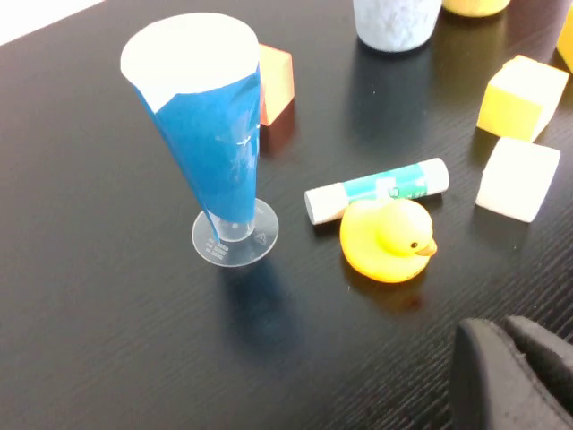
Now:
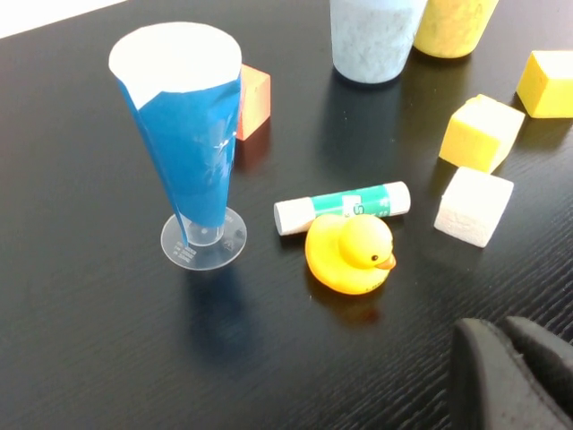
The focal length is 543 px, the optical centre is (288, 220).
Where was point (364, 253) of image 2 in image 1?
[403, 241]
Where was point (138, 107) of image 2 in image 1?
[155, 111]
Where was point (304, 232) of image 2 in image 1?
[338, 220]
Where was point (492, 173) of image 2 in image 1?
[535, 141]
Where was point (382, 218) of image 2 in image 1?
[419, 199]
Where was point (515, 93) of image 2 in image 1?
[555, 50]
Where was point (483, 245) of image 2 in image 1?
[530, 220]
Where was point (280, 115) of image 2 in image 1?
[305, 94]
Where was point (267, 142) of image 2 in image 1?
[293, 125]
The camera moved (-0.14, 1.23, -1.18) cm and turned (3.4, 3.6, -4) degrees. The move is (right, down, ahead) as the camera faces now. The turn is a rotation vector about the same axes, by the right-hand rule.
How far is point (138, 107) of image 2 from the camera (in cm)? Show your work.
Match in image 1: (155, 111)
Lens distortion: small
Without the rotation = (155, 111) rotated by (-3.4, -3.6, 4) degrees = (127, 132)
Parallax in y = 132 - 107 = 25 px
Pixels from centre = 132 - 220 = -88 px
Depth = (focal length * move down - pixels from centre * move ahead) / parallax = (543 * 1.23 - (-88) * (-1.18)) / 25 = (667.89 - 103.84) / 25 = 564.05 / 25 = 22.6 cm
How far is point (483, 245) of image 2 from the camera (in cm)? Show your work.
Match in image 1: (530, 220)
Lens distortion: small
Without the rotation = (530, 220) rotated by (-3.4, -3.6, 4) degrees = (489, 267)
Parallax in y = 267 - 245 = 22 px
Pixels from centre = 267 - 220 = 47 px
Depth = (focal length * move down - pixels from centre * move ahead) / parallax = (543 * 1.23 - 47 * (-1.18)) / 22 = (667.89 - (-55.46)) / 22 = 723.35 / 22 = 32.9 cm
